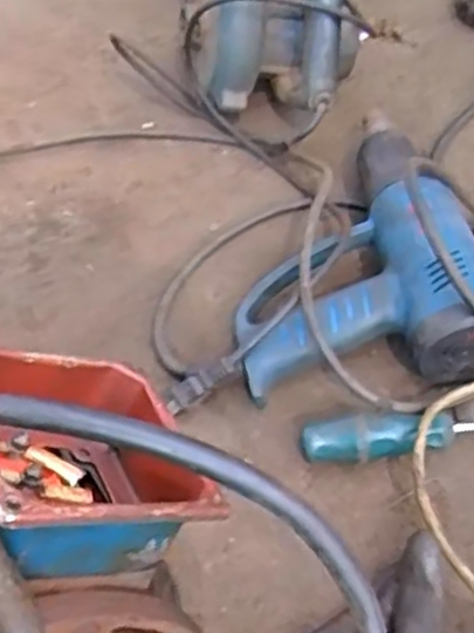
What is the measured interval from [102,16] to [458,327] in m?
0.613

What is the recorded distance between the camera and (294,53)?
72.9 centimetres

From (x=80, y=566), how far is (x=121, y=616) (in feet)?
0.080

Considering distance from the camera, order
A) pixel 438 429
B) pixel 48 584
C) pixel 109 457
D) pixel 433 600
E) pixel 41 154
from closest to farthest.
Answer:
pixel 48 584
pixel 109 457
pixel 433 600
pixel 438 429
pixel 41 154

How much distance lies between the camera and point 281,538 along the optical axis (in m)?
0.495

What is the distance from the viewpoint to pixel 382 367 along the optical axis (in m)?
0.572

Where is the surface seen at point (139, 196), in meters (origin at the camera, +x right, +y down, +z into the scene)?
(-0.088, -0.109, 0.719)

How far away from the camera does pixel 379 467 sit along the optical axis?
520mm

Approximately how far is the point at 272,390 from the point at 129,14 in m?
0.549

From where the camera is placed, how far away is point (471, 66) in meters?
0.783

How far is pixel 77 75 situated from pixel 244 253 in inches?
12.96

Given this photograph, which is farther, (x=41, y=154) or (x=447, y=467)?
(x=41, y=154)

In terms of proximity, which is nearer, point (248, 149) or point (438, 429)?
point (438, 429)

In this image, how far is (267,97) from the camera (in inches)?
31.03

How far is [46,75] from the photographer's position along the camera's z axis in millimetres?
847

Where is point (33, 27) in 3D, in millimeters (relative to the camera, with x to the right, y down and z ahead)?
(-235, -334, 912)

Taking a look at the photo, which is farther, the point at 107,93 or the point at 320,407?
the point at 107,93

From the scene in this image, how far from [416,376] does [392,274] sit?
7.5cm

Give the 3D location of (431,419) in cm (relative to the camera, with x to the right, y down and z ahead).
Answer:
(12.4, 6.5, 50.6)

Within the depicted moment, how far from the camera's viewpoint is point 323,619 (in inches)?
18.29

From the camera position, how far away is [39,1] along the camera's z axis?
3.114 ft

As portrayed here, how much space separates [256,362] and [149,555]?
246 mm

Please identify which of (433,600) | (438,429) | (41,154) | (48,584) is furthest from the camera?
(41,154)
